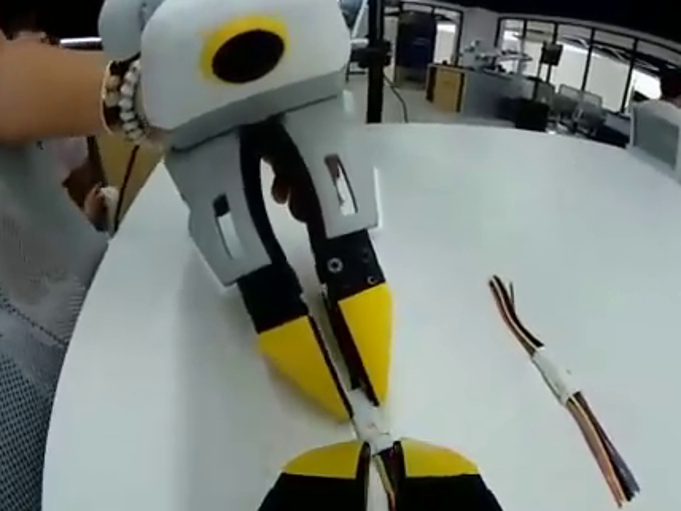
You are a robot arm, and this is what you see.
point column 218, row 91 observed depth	9.6 cm
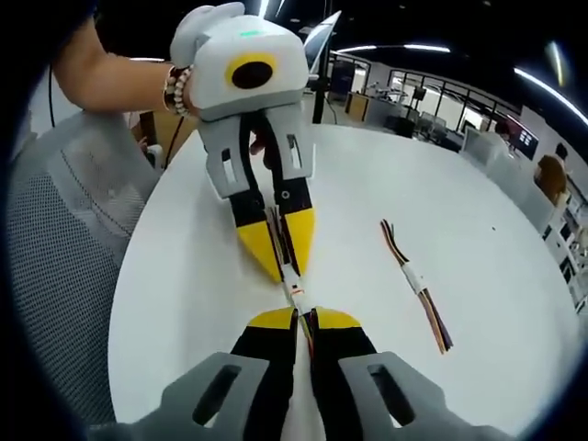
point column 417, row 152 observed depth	50.7 cm
